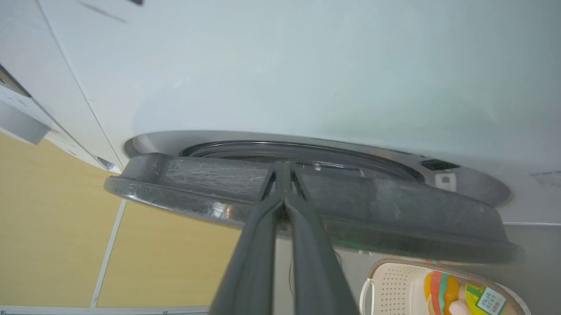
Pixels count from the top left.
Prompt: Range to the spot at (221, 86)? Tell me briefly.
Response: 90 mm.

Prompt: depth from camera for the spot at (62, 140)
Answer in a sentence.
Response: It's 264 mm away.

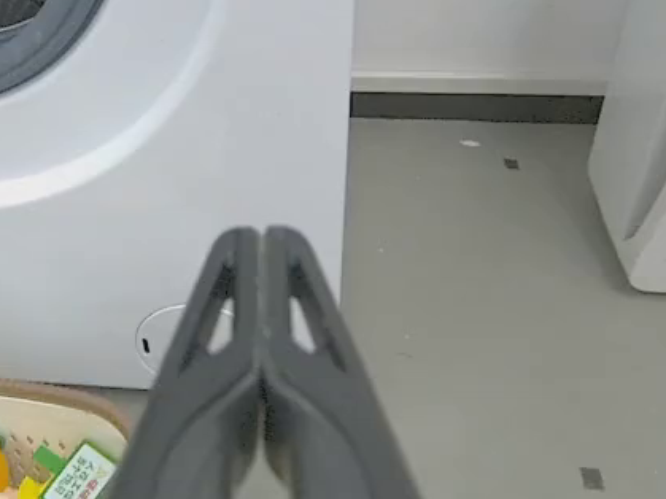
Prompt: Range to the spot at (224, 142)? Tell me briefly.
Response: 511 mm.

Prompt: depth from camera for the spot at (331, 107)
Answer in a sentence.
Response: It's 493 mm away.

